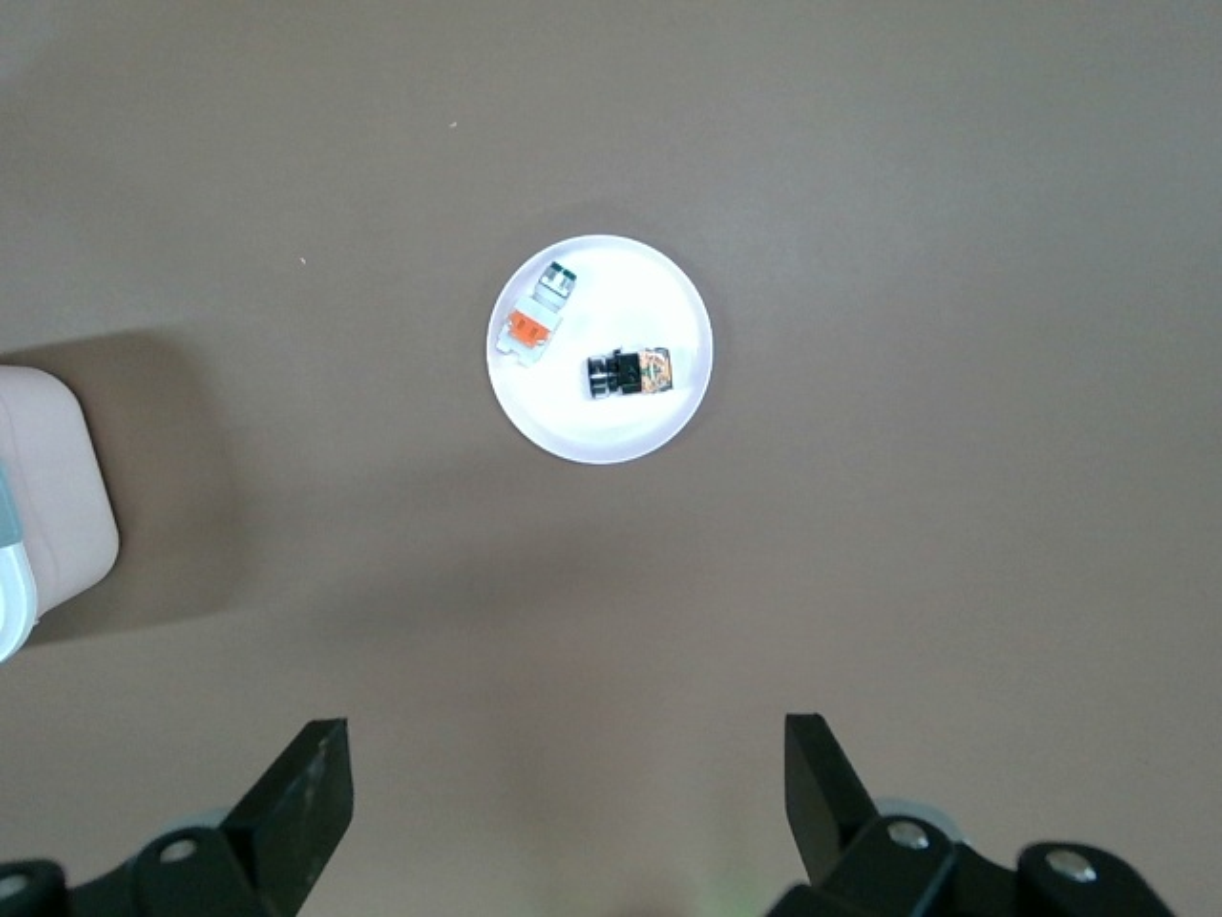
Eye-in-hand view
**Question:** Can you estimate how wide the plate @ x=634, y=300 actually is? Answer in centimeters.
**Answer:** around 18.3 cm

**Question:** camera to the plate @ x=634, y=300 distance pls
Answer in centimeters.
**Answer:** around 60.9 cm

